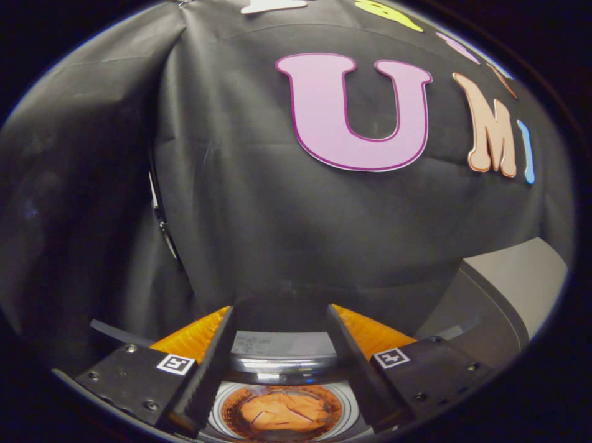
**Question:** What's the depth to the spot at x=388, y=250?
**Answer:** about 351 millimetres

**Question:** What's the depth to the black cloth wall seen at x=252, y=202?
**Answer:** about 318 millimetres

**Question:** What's the depth to the spot at x=322, y=159?
**Answer:** about 295 millimetres

**Question:** What's the depth to the spot at x=294, y=166?
**Answer:** about 303 millimetres

**Question:** What's the depth to the spot at x=401, y=199?
**Answer:** about 315 millimetres

**Question:** What's the depth to the spot at x=150, y=118?
**Answer:** about 226 millimetres

**Question:** How far does the spot at x=272, y=190 lie from the point of view of this shot?
**Answer:** about 314 millimetres

**Question:** Give the 3D distance separating the spot at x=272, y=190 and the black cloth wall seen at x=252, y=202.
**Answer:** about 39 millimetres

